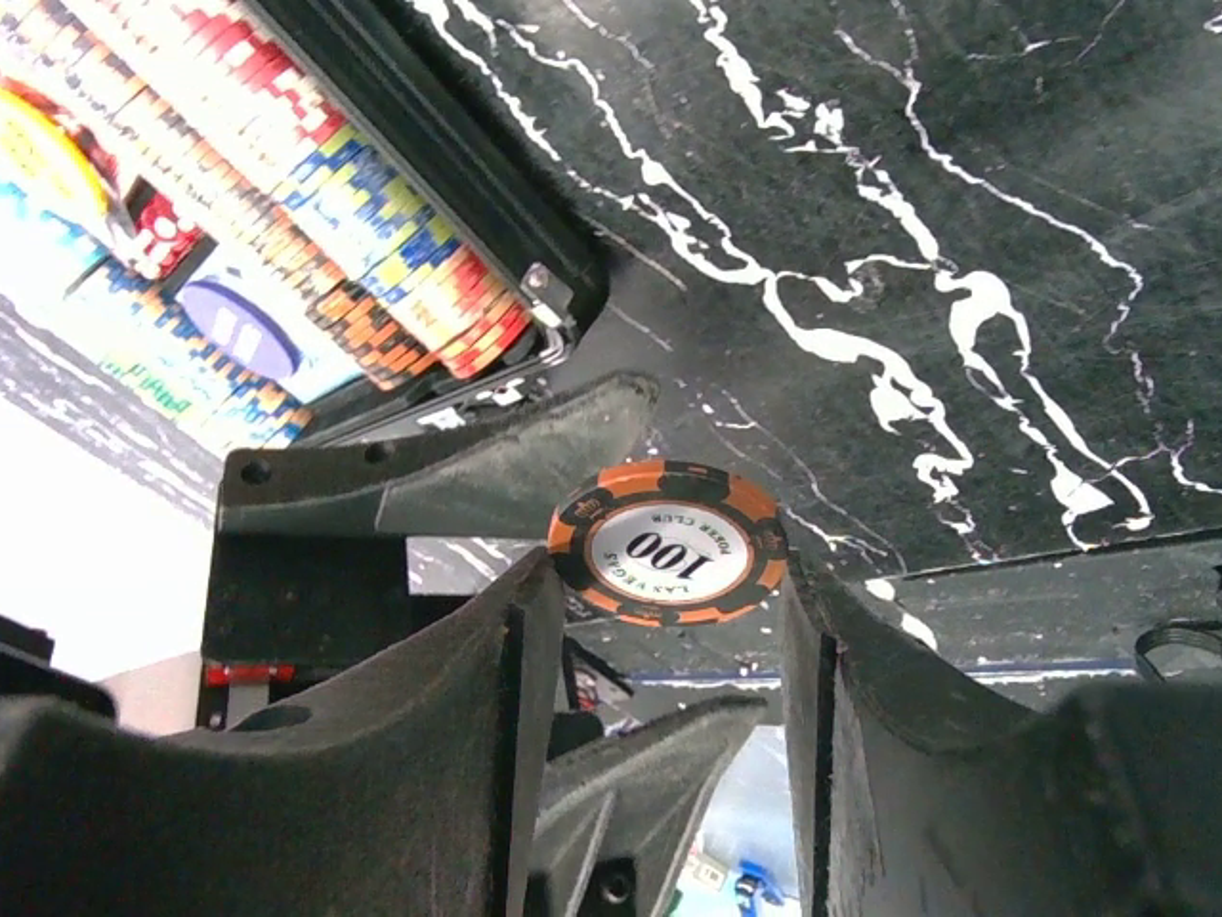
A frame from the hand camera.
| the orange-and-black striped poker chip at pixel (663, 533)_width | 4 cm. |
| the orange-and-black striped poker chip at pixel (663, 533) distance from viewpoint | 13 cm. |
